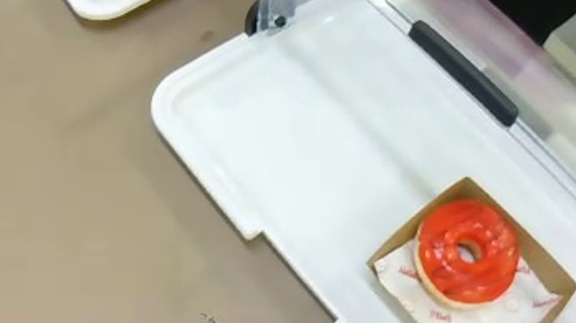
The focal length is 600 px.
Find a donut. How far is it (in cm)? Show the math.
Position in the image: (465, 255)
Edge pixels: (467, 199), (467, 307)
Apparent size = 307 - 199 = 108 px
Real size: about 9.4 cm
Depth = focal length * real size / apparent size = 600 * 9.4 / 108 = 52.2 cm
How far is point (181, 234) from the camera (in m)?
0.499
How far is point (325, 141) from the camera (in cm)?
55.7
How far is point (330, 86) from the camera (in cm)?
58.7
